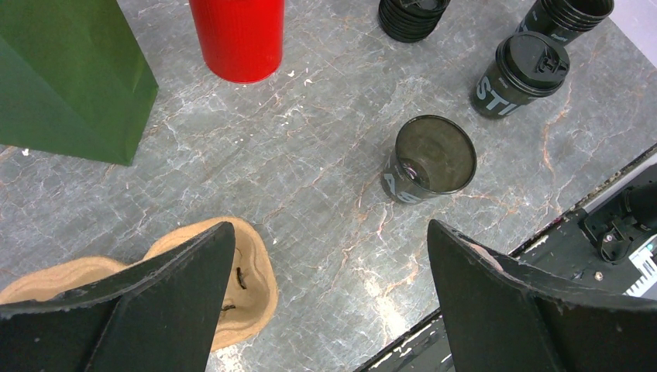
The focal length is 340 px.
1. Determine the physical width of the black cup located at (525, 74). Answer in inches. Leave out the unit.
3.0
